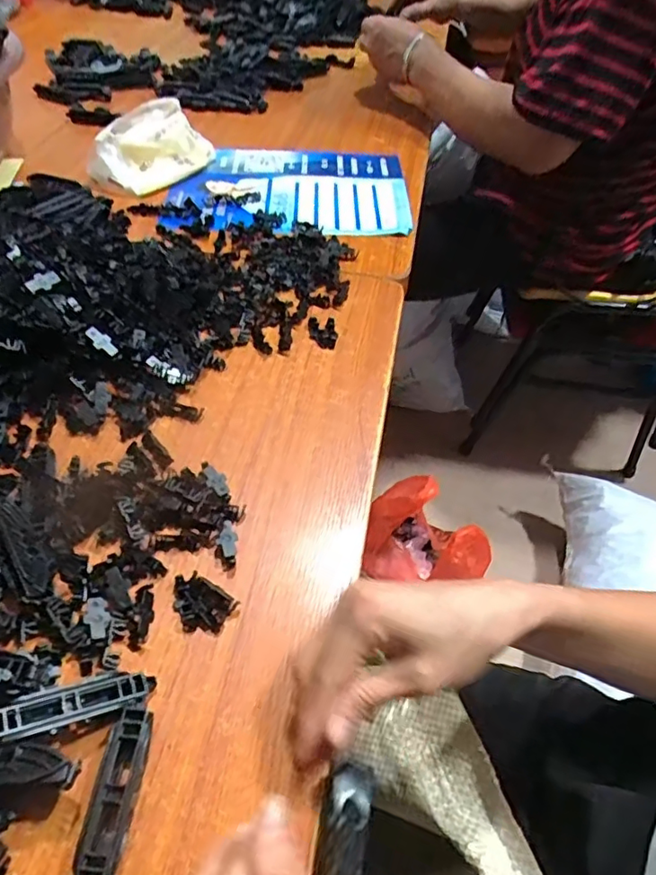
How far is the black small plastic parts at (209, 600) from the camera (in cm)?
34.2
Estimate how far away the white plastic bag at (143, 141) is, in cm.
66.6
